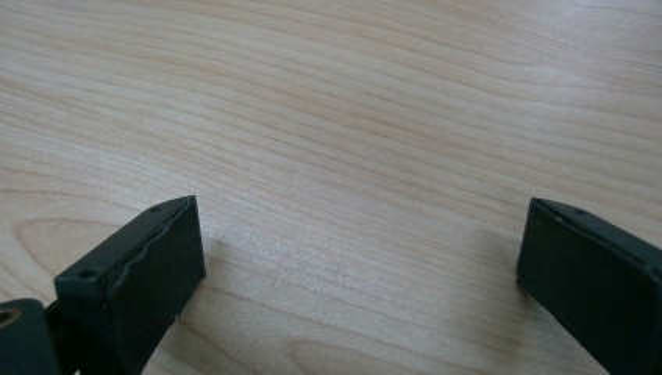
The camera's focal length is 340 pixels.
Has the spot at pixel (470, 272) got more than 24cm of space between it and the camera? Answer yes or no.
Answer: no
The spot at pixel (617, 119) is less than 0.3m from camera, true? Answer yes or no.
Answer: yes
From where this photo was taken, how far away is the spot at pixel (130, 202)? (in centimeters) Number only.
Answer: 10.5
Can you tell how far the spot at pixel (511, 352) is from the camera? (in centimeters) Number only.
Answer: 8.8
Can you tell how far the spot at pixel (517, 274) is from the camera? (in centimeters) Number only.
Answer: 9.7
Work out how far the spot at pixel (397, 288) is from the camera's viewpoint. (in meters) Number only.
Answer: 0.095
